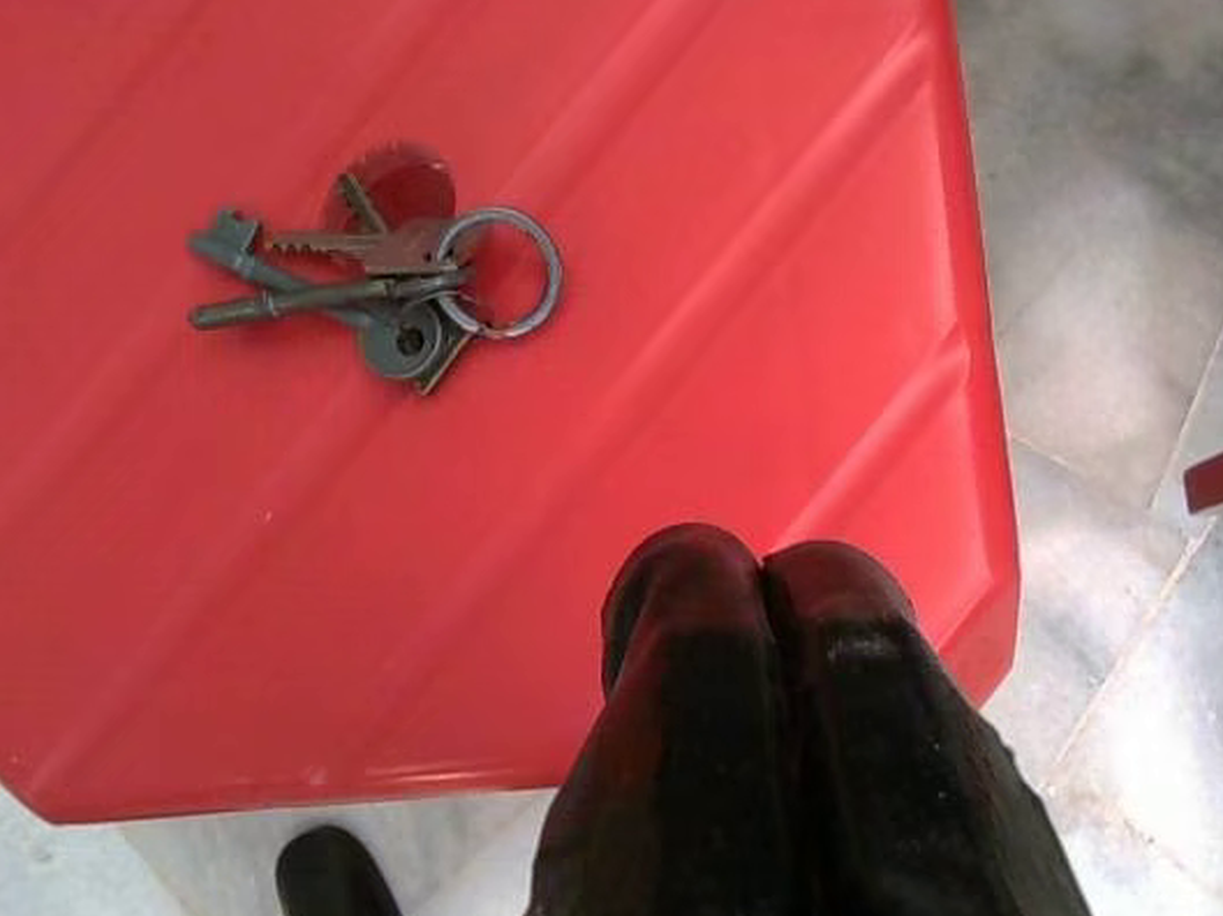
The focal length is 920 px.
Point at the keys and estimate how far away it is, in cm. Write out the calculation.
Pixel: (375, 283)
Edges: (189, 241), (549, 319)
Apparent size = √((549 − 189)² + (319 − 241)²) = 368 px
True size ≈ 8.0 cm
Depth = focal length × true size ÷ apparent size = 920 × 8.0 ÷ 368 = 20.0 cm
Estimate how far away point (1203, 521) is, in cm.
60.8
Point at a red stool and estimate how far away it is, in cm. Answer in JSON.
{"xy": [687, 246], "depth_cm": 19.1}
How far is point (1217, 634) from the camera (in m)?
0.606
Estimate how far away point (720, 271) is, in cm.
19.0
